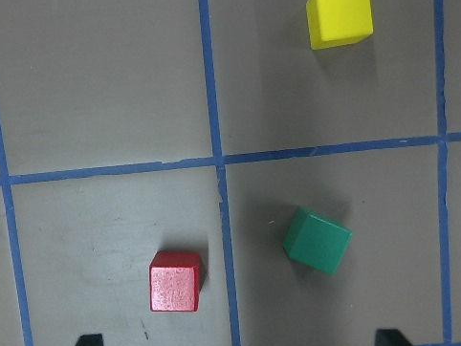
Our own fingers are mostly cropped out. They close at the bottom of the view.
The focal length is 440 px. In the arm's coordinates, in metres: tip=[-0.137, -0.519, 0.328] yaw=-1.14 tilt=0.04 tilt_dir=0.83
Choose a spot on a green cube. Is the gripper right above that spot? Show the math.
Green cube: pixel (317, 242)
Where the gripper would land: (220, 212)
Error right in the image ~ 0.094 m
Error up in the image ~ -0.025 m
Image right, in the arm's axes = (cos(yaw), sin(yaw)) = (cos(-1.14), sin(-1.14)) = (0.418, -0.909)
Image up, in the arm's axes = (-sin(yaw), cos(yaw)) = (0.909, 0.418)
Move = error right * image right + error up * image up = 0.094 * (0.418, -0.909) + (-0.025) * (0.909, 0.418) = (0.017, -0.096) m
New position = tip + move = (-0.137, -0.519) + (0.017, -0.096) = (-0.120, -0.615) m
Length of the move = sqrt(0.017**2 + (-0.096)**2) = 0.097 m
Lined up (within 0.02 m)? 0.097 >= 0.02, so no
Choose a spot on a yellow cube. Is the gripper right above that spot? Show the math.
Yellow cube: pixel (340, 20)
Where the gripper would land: (220, 212)
Error right in the image ~ 0.114 m
Error up in the image ~ 0.189 m
Image right, in the arm's axes = (cos(yaw), sin(yaw)) = (cos(-1.14), sin(-1.14)) = (0.418, -0.909)
Image up, in the arm's axes = (-sin(yaw), cos(yaw)) = (0.909, 0.418)
Move = error right * image right + error up * image up = 0.114 * (0.418, -0.909) + 0.189 * (0.909, 0.418) = (0.219, -0.025) m
New position = tip + move = (-0.137, -0.519) + (0.219, -0.025) = (0.082, -0.544) m
Length of the move = sqrt(0.219**2 + (-0.025)**2) = 0.220 m
Lined up (within 0.02 m)? 0.220 >= 0.02, so no
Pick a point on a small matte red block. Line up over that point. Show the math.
Small matte red block: pixel (174, 270)
Where the gripper would land: (220, 212)
Error right in the image ~ -0.048 m
Error up in the image ~ -0.053 m
Image right, in the arm's axes = (cos(yaw), sin(yaw)) = (cos(-1.14), sin(-1.14)) = (0.418, -0.909)
Image up, in the arm's axes = (-sin(yaw), cos(yaw)) = (0.909, 0.418)
Move = error right * image right + error up * image up = -0.048 * (0.418, -0.909) + (-0.053) * (0.909, 0.418) = (-0.068, 0.021) m
New position = tip + move = (-0.137, -0.519) + (-0.068, 0.021) = (-0.205, -0.498) m
Length of the move = sqrt((-0.068)**2 + 0.021**2) = 0.071 m
Lined up before the move (within 0.02 m)? 0.071 >= 0.02, so no
